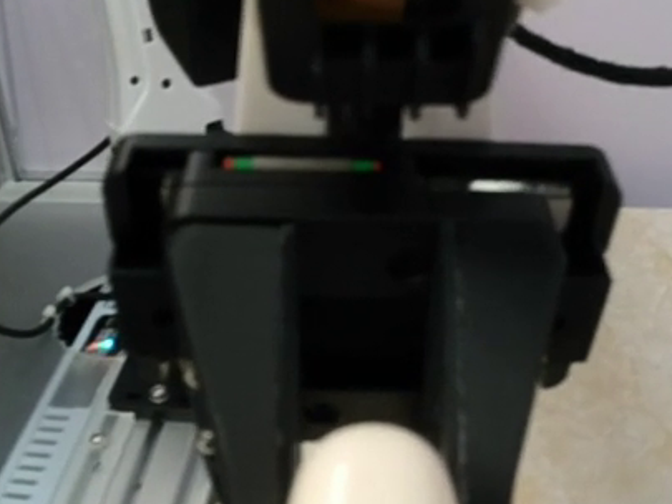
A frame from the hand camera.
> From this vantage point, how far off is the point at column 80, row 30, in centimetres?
72.6 centimetres
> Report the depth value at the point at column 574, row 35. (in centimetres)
67.7 centimetres
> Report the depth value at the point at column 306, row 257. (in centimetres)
15.0 centimetres
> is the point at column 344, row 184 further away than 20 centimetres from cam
No
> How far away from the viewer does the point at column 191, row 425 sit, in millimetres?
514 millimetres
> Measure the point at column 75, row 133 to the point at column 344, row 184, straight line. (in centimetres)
68.9 centimetres
